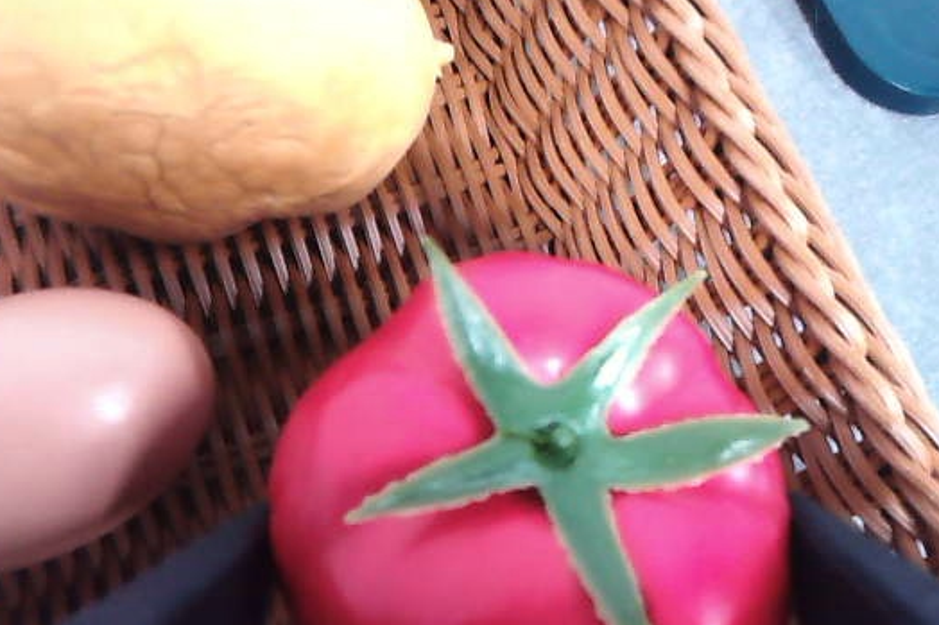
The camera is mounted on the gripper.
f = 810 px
Q: Would it be a mistake to describe the yellow-orange fruit near x=162, y=56 as being to the right of the tomato near x=538, y=611 in this photo?
A: yes
Q: With x counting up from the image's left edge, would assigning the tomato near x=538, y=611's x to the yellow-orange fruit near x=162, y=56 by mistake give an x that is too large or too small?
A: too large
Q: Suppose two copies of the wicker basket near x=771, y=215 slid sideways at the same speed in opposite directions. Which way, left or right, is the one that exits the photo first going?
A: right
Q: Does a band rising from the image's bottom edge touch the tomato near x=538, y=611 before it touches the yellow-orange fruit near x=162, y=56?
A: yes
